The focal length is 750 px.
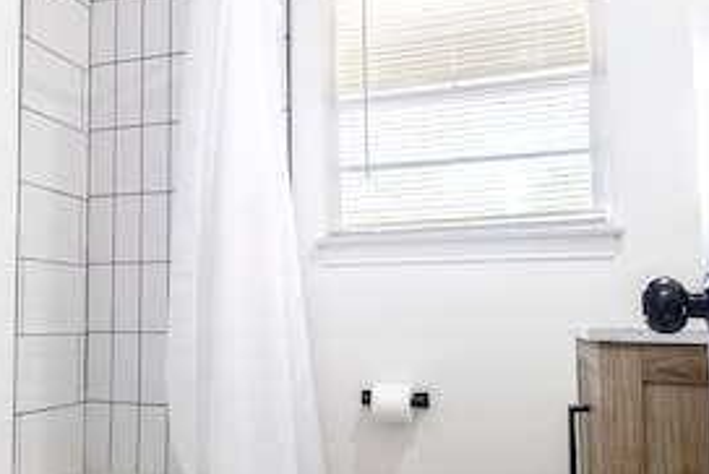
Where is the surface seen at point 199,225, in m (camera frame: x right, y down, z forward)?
(-0.43, -0.03, 2.00)

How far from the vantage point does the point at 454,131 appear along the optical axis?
2421mm

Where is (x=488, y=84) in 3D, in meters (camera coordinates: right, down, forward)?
(0.38, -0.46, 2.42)

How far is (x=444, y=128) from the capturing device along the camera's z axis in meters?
2.43

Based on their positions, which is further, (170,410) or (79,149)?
(79,149)

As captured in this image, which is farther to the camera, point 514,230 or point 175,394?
point 514,230

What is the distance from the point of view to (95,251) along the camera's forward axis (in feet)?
8.27

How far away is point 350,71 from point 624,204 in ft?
2.95

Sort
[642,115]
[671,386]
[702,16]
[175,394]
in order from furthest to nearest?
[642,115] > [175,394] > [671,386] > [702,16]

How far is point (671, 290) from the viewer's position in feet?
2.49

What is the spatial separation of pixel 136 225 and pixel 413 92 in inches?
40.0

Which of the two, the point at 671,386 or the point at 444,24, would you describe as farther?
the point at 444,24

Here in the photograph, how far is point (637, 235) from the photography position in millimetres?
2271

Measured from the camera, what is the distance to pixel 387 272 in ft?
7.80

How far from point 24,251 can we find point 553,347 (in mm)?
1597

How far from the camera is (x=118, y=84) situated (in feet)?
8.43

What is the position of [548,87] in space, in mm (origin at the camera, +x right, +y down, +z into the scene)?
(542, -441, 2383)

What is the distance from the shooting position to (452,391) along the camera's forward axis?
231cm

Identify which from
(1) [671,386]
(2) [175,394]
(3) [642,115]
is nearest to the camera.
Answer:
(1) [671,386]

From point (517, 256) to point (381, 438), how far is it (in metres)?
0.67

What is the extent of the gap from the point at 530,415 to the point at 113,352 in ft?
4.34

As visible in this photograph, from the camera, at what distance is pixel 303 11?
8.21ft

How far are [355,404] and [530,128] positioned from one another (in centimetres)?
98
